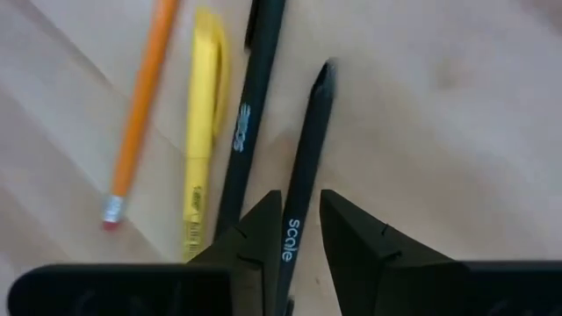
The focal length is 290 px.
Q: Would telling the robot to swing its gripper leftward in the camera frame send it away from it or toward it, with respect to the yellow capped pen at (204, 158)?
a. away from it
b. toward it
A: b.
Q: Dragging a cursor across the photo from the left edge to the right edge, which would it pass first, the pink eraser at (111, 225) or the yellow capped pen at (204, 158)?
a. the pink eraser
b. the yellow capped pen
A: a.
